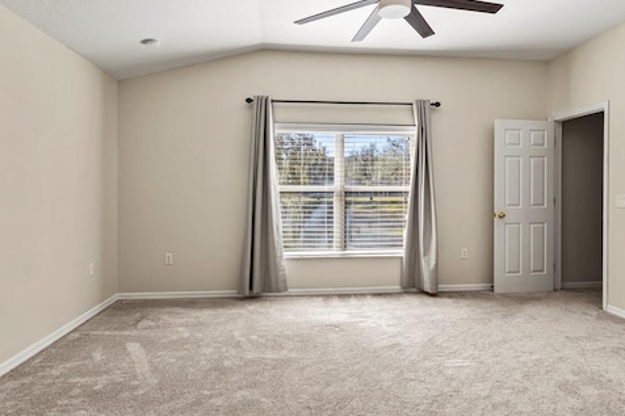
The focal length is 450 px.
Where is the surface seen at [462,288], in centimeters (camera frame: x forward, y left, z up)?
(528, -179, -96)

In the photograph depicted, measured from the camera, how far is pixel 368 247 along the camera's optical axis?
17.3 feet

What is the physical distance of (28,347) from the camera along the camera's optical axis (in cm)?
315

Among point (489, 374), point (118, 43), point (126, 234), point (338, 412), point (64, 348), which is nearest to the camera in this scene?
point (338, 412)

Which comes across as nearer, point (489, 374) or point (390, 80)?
point (489, 374)

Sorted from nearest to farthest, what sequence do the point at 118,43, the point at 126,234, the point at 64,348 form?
the point at 64,348
the point at 118,43
the point at 126,234

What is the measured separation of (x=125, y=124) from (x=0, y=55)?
81.9 inches

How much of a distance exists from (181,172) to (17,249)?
213 centimetres

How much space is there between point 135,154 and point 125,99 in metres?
0.61

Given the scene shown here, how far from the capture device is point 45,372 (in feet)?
9.44

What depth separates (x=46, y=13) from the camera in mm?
3180

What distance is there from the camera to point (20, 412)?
7.59ft

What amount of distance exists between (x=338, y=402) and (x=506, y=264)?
11.5 ft

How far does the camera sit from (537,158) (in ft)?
17.2

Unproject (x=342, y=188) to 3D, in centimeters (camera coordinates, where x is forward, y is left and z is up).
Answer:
(523, -35, 23)

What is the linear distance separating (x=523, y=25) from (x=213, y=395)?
13.5 ft

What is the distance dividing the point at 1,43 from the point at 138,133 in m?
2.07

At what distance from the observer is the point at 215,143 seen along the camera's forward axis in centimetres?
502

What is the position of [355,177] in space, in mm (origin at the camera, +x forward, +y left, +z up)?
(5264, -504, 353)

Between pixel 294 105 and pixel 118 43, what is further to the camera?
pixel 294 105

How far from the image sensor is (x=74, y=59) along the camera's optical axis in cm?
398

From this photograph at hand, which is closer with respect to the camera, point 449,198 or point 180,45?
point 180,45

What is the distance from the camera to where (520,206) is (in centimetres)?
521
